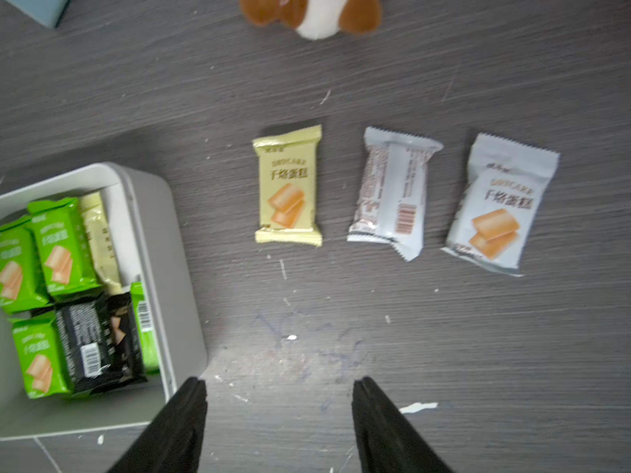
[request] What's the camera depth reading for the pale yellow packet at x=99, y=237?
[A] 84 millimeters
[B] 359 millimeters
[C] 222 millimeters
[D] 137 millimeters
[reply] C
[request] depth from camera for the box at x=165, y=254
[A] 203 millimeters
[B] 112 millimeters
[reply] A
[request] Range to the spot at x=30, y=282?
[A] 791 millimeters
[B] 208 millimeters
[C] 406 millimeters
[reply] B
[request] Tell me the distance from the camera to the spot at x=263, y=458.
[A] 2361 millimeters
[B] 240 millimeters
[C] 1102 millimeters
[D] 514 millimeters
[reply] B
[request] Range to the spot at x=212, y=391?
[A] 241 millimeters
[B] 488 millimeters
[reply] A
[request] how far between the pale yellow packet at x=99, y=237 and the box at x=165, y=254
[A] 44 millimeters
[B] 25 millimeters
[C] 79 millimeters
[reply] C
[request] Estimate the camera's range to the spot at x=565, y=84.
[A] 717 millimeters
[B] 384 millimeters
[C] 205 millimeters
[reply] C
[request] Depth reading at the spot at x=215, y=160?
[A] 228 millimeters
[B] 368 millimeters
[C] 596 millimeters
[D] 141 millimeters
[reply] A
